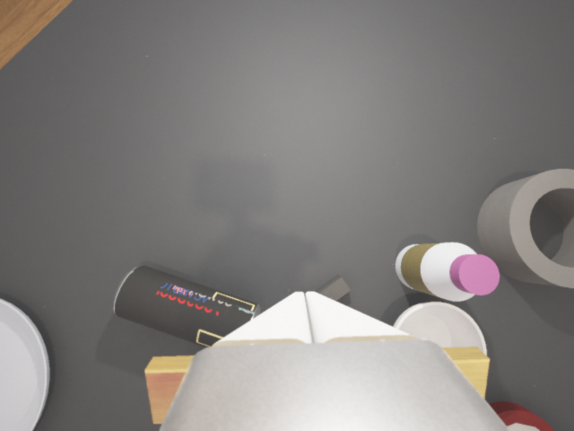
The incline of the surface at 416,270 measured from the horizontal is 90 deg.
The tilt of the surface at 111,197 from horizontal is 0 deg.
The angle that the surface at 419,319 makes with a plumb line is 89 deg.
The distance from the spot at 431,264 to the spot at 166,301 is 237 mm.
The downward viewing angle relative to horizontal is 83 deg.
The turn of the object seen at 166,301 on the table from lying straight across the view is 18 deg.
